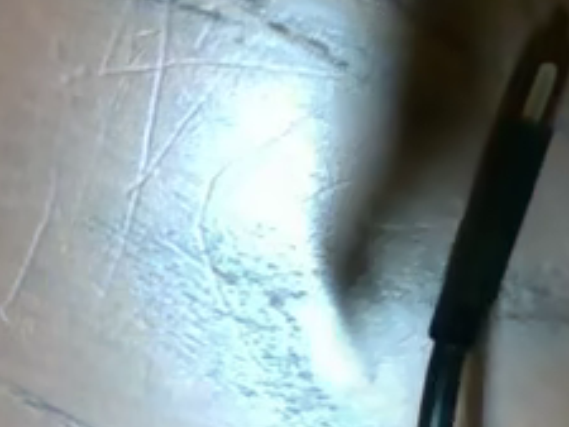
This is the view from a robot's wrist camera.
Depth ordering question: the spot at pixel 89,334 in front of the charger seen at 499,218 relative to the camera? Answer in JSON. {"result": false}
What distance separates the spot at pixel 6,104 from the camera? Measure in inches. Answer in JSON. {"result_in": 4.8}
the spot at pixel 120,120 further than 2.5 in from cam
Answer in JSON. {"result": true}
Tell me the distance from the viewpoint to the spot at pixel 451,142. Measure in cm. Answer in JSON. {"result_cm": 10.5}
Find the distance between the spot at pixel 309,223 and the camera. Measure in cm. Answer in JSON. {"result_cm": 11.6}
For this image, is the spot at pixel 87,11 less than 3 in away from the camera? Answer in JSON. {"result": false}
